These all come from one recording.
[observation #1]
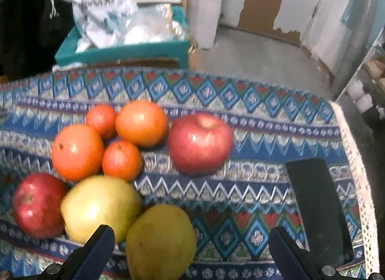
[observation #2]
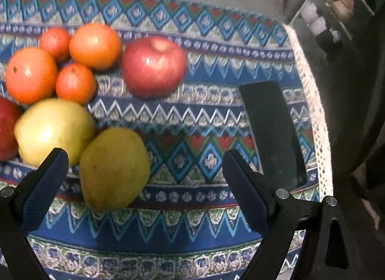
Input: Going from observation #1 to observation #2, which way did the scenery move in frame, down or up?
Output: Up
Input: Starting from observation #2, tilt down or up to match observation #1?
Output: Up
